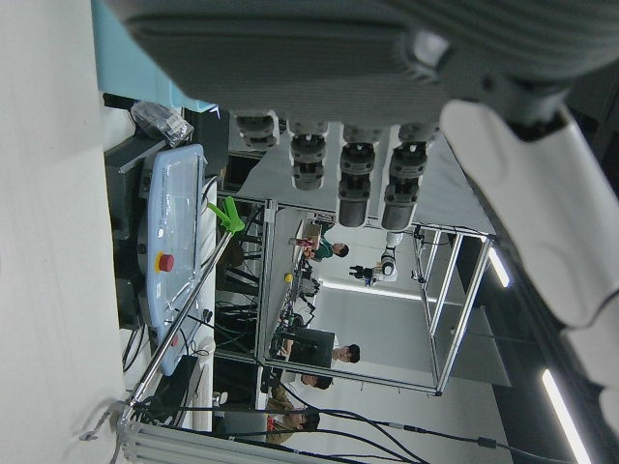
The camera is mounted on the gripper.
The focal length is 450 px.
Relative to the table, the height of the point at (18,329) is 0.0 centimetres.
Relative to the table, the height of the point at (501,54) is 33.9 centimetres.
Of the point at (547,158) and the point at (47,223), the point at (47,223) is lower.
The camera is 32.2 centimetres above the table.
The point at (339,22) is 31.3 centimetres above the table.
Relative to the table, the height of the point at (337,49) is 31.3 centimetres.
